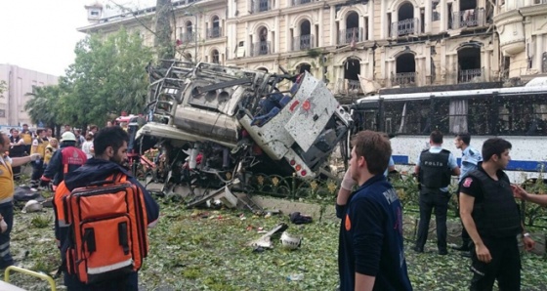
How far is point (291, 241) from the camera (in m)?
6.316
